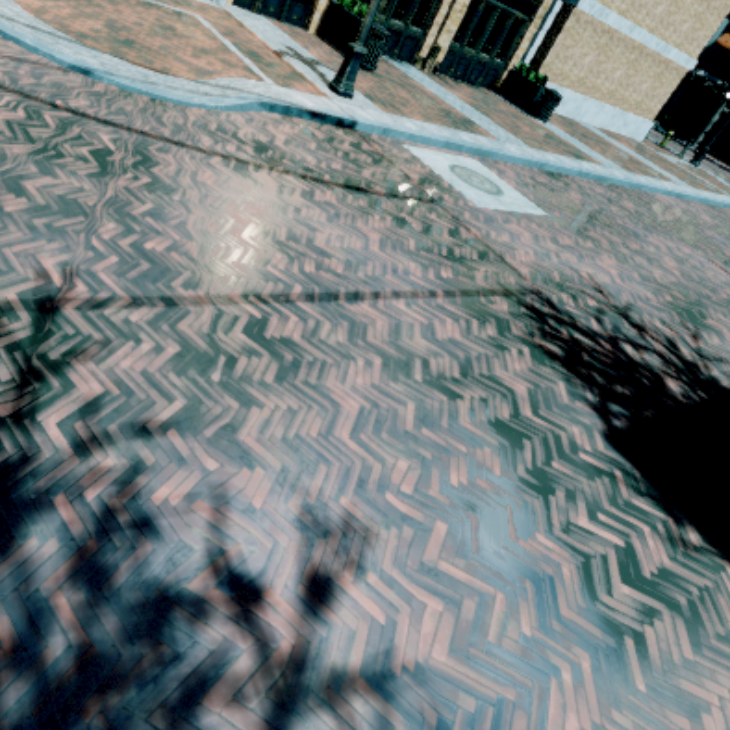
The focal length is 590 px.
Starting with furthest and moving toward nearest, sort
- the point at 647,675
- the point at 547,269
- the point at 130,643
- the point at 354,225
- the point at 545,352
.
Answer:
the point at 547,269 → the point at 354,225 → the point at 545,352 → the point at 647,675 → the point at 130,643

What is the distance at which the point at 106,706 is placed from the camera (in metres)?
2.30

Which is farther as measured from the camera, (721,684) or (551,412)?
(551,412)

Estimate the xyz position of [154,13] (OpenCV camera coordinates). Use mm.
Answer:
(-3684, -6139, 9917)

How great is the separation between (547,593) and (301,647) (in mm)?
1711

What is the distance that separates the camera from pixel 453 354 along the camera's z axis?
5528 mm

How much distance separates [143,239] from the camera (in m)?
4.82

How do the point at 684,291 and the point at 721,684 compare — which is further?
the point at 684,291

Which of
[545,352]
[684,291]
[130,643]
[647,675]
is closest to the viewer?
[130,643]

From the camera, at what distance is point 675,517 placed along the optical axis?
504cm

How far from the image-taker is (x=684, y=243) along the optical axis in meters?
13.8

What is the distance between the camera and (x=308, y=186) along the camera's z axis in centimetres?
718

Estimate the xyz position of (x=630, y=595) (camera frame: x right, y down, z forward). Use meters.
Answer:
(1.74, 1.51, 4.09)

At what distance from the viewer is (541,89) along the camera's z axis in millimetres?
18532

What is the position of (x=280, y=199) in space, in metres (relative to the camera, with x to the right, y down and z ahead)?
(-0.96, -1.88, 6.56)

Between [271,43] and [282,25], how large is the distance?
2.73 meters

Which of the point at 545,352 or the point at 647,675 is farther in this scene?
the point at 545,352

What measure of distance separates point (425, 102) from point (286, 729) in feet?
44.6

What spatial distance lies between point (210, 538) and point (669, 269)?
35.7 ft

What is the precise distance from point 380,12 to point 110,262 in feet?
47.3

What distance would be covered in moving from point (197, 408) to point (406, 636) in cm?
178

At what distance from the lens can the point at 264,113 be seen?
8.60 meters

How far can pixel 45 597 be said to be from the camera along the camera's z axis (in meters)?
2.48
